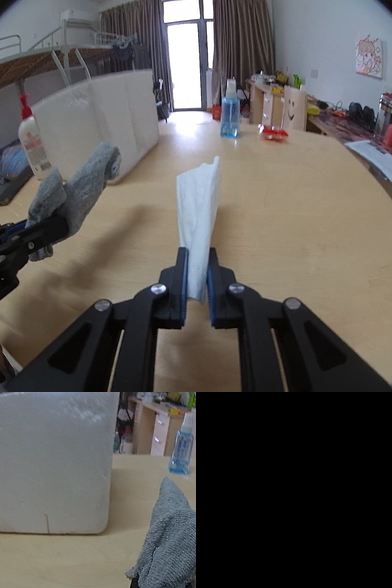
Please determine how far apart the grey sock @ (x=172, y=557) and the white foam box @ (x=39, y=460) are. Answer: 16.7 centimetres
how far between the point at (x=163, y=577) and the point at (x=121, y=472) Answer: 35.5 centimetres
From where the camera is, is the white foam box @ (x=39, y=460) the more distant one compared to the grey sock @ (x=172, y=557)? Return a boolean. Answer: true
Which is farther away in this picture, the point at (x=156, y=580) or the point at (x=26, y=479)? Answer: the point at (x=26, y=479)
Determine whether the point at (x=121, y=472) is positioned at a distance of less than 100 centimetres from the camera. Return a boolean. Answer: true
